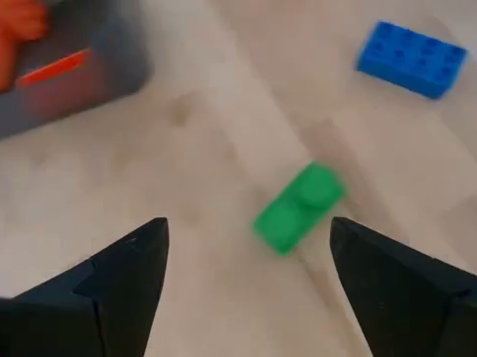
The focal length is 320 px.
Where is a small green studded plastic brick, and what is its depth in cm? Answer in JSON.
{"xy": [314, 191], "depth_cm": 19.6}
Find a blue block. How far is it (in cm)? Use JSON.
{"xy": [407, 58], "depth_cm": 22.0}
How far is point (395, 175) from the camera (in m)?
0.224
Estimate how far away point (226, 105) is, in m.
0.257
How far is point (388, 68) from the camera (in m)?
0.228
